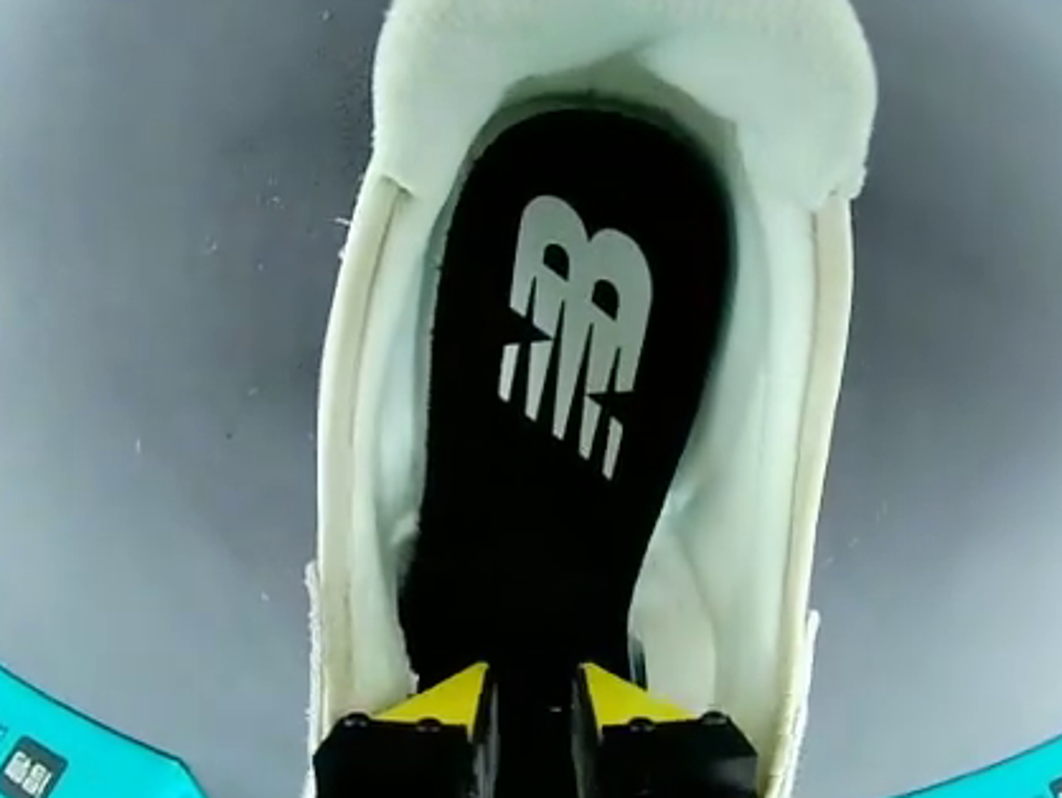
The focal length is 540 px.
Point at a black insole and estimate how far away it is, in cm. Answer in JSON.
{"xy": [588, 240], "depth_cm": 10.4}
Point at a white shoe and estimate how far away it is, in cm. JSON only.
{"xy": [583, 359], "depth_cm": 11.3}
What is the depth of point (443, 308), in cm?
11.1
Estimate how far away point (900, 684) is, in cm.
20.9
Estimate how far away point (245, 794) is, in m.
0.257
